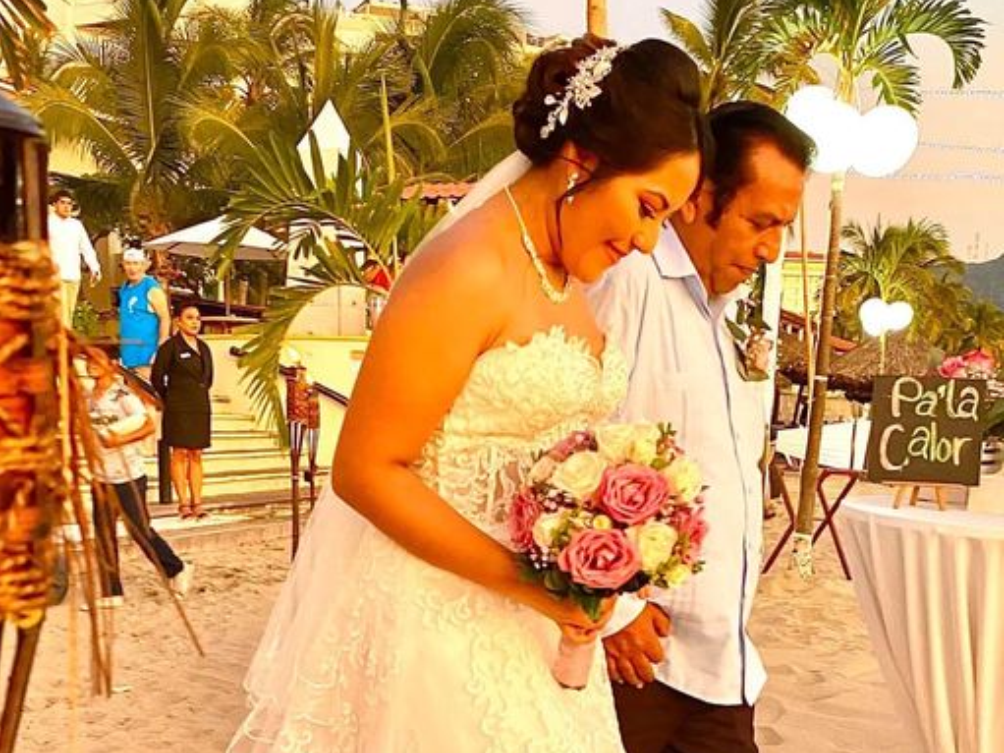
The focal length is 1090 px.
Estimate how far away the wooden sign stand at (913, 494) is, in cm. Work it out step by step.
Endpoints: (891, 495), (947, 498)
Actual size ≈ 19.5 cm
Size in the image = √((947 − 891)² + (498 − 495)²) = 56 px
Distance = focal length × actual size / size in the image = 1090 × 19.5 / 56 = 379.6 cm
